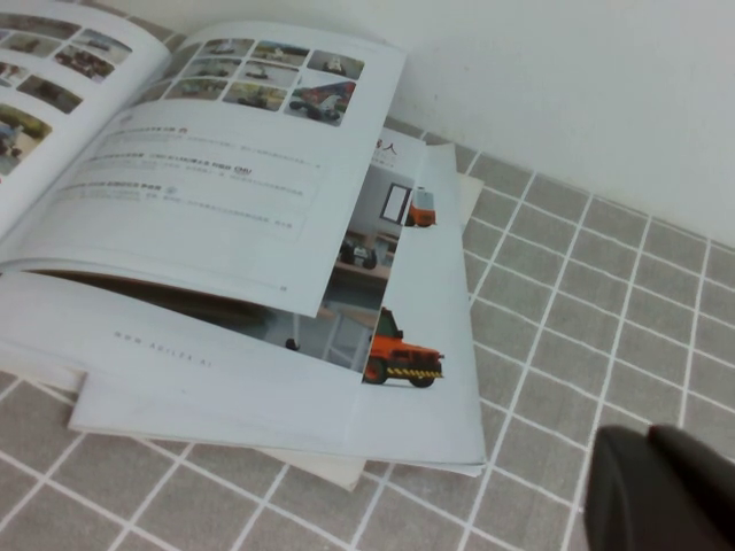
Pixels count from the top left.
[request] Does the spot at pixel <436, 382> or the spot at pixel <454, 139> sit farther from the camera? Answer in a sentence.
[reply] Checking the spot at pixel <436, 382> against the spot at pixel <454, 139>, the farther from the camera turns out to be the spot at pixel <454, 139>.
[request] The spot at pixel <263, 402> is how far from the camera in mm? Use a full sentence.
[reply] The camera's distance to the spot at pixel <263, 402> comes out to 366 mm.
[request] Taking 1000 mm as the threshold, is the spot at pixel <481, 225> beyond it from the camera? Yes or no?
[reply] no
[request] How much is the distance from the spot at pixel <612, 390> to the spot at pixel <263, 402> in mm? Answer in a sentence.
[reply] The Euclidean distance from the spot at pixel <612, 390> to the spot at pixel <263, 402> measures 214 mm.
[request] what depth is the spot at pixel <83, 370> at
(Unit: mm) Answer in a sentence.
[reply] In camera coordinates, the spot at pixel <83, 370> has a depth of 359 mm.
[request] Tell me how far into the scene the spot at pixel <386, 497> sits, measured from the camera. (Unit: mm) Answer in a sentence.
[reply] Looking through the camera, the spot at pixel <386, 497> is about 354 mm away.
